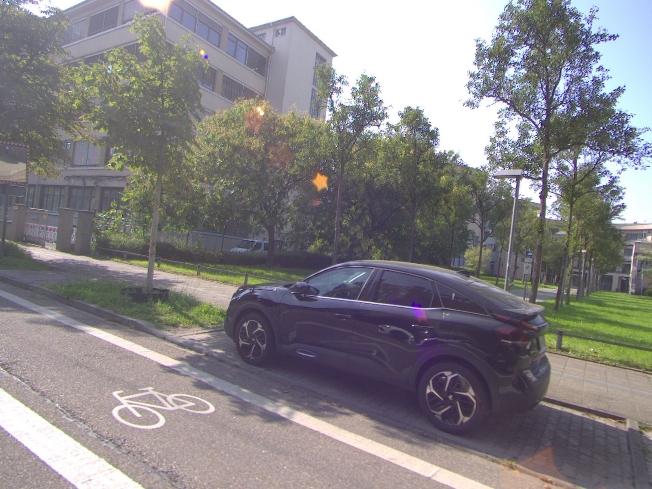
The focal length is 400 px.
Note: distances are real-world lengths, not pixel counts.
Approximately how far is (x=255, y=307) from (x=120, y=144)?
3982mm

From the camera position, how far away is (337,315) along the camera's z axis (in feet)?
15.1

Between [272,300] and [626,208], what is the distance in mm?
32435

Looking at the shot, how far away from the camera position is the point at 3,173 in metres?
12.2

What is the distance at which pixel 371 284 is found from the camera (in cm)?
453

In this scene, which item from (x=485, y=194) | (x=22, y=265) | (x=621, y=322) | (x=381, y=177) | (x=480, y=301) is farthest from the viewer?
(x=485, y=194)

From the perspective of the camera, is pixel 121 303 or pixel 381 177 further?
pixel 381 177

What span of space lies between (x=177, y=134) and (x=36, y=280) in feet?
17.7

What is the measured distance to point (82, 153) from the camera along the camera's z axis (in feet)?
127

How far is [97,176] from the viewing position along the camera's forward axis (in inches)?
1441

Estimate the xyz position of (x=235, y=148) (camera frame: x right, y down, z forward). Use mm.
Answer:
(-3696, -3802, 17071)

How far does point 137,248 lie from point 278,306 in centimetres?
1466

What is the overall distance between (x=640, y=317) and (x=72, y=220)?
86.4 ft

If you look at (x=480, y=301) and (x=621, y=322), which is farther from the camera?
(x=621, y=322)

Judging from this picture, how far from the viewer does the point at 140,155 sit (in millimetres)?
9002

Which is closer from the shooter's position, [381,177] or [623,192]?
[623,192]

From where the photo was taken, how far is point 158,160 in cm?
823

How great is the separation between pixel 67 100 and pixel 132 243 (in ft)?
35.6

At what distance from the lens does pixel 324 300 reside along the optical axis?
4784mm

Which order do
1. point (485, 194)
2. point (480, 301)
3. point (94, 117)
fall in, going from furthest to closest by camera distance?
1. point (485, 194)
2. point (94, 117)
3. point (480, 301)

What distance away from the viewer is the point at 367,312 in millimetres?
4420

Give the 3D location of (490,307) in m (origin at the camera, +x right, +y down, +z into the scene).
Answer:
(1.62, 0.59, 3.84)

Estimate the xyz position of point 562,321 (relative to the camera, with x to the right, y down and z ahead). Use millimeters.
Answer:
(7352, 2289, 11935)
